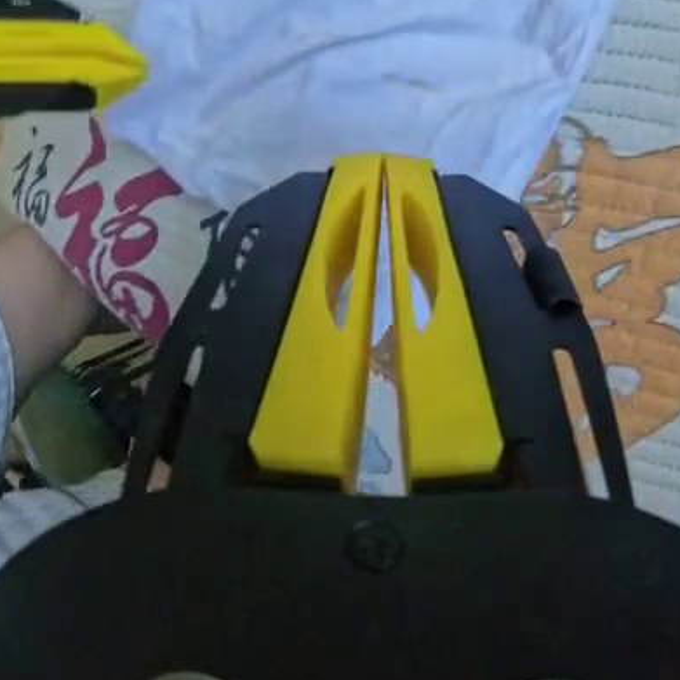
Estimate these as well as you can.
1. Tell me which of the point at (140, 146) and the point at (273, 367) is more distant from the lens.
the point at (140, 146)
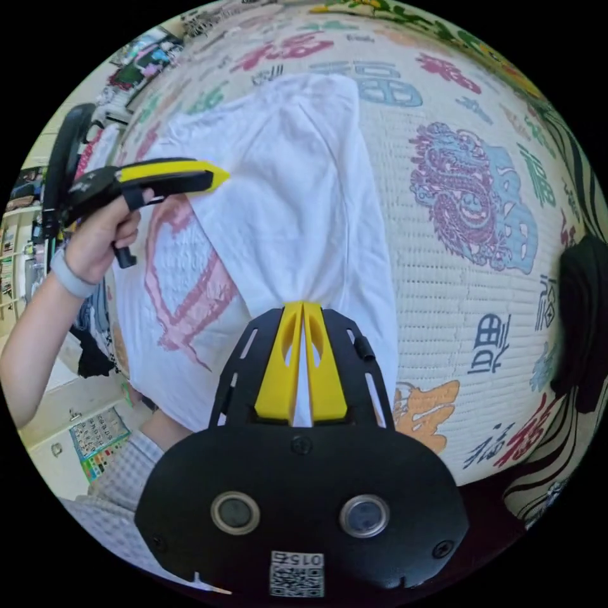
2. Tell me which of the point at (326, 377) and the point at (433, 397) is more distant from the lens.
the point at (433, 397)
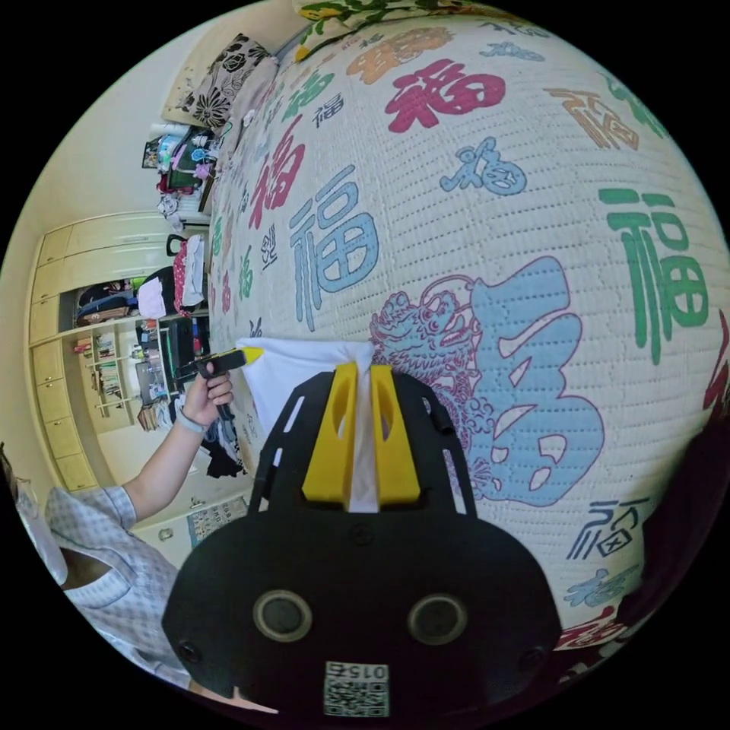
3. Tell me which of the point at (230, 503) and the point at (505, 344) is more distant from the lens.
the point at (230, 503)
